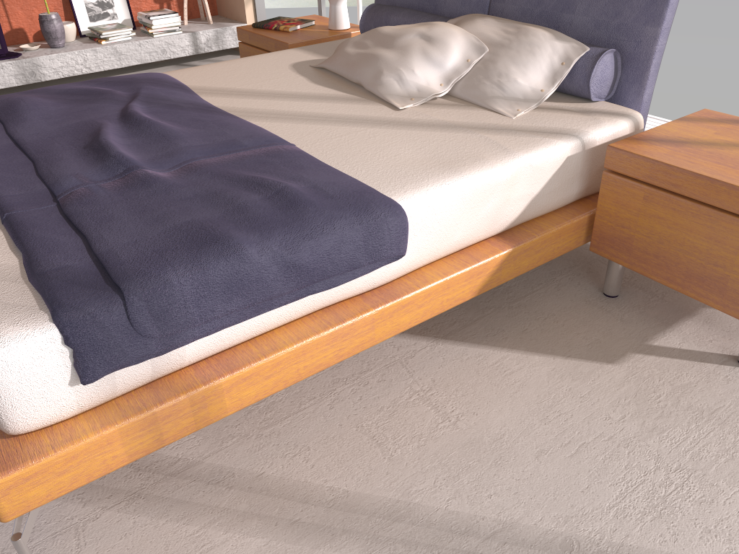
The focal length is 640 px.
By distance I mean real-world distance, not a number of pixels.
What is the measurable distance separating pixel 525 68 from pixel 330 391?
1.39 meters

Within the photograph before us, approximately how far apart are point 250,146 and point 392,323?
2.43 ft

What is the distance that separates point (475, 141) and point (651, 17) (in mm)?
838

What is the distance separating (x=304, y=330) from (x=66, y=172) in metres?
0.86

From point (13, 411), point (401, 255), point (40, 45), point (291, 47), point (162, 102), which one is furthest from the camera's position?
point (40, 45)

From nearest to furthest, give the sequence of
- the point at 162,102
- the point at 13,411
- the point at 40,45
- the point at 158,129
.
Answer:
1. the point at 13,411
2. the point at 158,129
3. the point at 162,102
4. the point at 40,45

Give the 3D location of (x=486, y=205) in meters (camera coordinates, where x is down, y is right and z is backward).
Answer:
(-0.22, 0.36, -1.94)

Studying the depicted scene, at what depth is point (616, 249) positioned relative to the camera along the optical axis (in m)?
2.14

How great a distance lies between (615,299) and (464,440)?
91cm

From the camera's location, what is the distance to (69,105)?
8.12 ft

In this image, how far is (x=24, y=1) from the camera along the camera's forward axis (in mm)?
4957

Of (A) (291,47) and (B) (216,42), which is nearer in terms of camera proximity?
(A) (291,47)

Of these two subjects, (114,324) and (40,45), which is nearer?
(114,324)

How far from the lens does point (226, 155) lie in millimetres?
1978

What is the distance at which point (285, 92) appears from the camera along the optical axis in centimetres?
262

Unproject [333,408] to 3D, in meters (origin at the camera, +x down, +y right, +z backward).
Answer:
(0.38, -0.10, -1.86)

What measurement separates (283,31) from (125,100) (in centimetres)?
149

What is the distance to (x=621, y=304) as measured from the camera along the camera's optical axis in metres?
2.26

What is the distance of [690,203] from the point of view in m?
1.87

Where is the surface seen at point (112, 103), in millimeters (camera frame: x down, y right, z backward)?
(-664, -984, -2448)

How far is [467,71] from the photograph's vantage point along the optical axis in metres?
2.47

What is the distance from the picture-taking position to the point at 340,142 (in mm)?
2106
